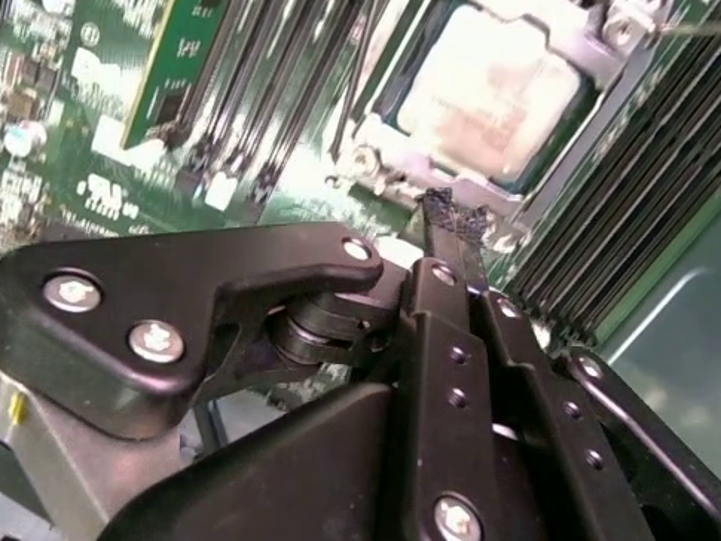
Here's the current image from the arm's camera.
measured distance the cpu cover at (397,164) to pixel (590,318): 9.2 cm
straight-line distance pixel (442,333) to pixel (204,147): 11.7 cm
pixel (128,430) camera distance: 7.0 cm
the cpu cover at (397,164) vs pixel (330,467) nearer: pixel (330,467)
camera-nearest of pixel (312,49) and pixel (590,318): pixel (312,49)
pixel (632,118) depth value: 17.8 cm
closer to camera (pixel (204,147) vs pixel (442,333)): pixel (442,333)
